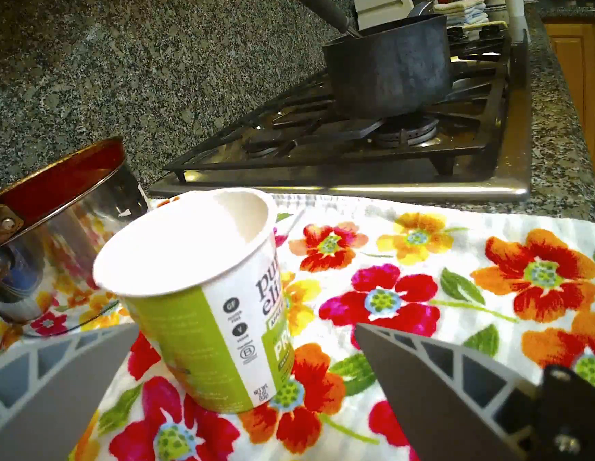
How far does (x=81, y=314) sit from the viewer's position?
257 mm

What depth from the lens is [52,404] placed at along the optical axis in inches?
2.61

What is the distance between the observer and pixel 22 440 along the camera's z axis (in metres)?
0.055

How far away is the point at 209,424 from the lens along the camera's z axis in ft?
0.526

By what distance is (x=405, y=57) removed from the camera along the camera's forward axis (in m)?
0.342

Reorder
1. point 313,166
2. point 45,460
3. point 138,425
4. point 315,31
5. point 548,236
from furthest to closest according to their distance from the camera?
point 315,31 > point 313,166 > point 548,236 > point 138,425 > point 45,460

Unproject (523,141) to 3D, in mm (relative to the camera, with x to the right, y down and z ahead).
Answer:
(220, -85, 319)

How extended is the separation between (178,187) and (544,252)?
0.442 m

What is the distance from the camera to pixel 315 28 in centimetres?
99.8

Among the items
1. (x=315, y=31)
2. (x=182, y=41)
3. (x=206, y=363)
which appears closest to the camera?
(x=206, y=363)

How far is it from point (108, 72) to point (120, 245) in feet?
1.677

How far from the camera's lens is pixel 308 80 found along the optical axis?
88.4 cm

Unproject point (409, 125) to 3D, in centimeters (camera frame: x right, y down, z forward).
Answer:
(13.4, -12.3, 40.2)

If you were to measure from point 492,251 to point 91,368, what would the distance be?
0.224 meters

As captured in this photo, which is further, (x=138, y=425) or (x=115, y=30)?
(x=115, y=30)

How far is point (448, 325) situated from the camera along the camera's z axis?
0.178 metres

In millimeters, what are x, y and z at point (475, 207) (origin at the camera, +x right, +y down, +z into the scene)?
(138, -18, 263)

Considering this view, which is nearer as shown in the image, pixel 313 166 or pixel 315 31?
pixel 313 166

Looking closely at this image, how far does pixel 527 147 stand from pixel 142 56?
1.975ft

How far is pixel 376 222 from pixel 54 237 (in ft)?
0.837

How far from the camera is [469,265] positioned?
0.210m

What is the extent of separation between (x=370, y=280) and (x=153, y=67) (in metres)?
0.580

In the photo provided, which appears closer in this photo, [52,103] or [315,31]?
[52,103]
